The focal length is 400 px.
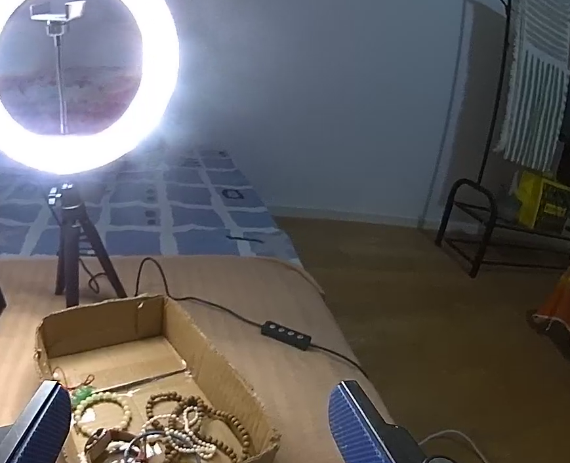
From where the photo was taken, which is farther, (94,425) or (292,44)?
(292,44)

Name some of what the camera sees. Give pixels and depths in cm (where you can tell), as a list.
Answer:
- beaded bracelets (169, 436)
- brown cardboard box (228, 367): 38.3 cm

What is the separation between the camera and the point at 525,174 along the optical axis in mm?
1851

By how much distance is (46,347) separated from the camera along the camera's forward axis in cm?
39.1

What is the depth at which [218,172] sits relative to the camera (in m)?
1.338

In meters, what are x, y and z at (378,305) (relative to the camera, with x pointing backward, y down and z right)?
(-1.351, 0.244, 0.326)

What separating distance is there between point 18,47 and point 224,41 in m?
1.336

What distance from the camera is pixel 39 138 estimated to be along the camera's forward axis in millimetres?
395

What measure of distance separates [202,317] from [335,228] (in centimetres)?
143.9

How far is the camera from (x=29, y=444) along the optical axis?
2.77 inches

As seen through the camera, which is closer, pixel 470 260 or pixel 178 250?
pixel 178 250

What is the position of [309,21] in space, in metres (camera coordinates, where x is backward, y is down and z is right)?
(-1.616, -0.925, 0.147)

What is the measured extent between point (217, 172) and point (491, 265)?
1.464 metres

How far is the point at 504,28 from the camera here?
188.1cm

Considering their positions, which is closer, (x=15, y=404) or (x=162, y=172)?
(x=15, y=404)

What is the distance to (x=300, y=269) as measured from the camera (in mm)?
745

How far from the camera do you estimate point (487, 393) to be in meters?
1.001

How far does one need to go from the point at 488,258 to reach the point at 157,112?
1.955 m
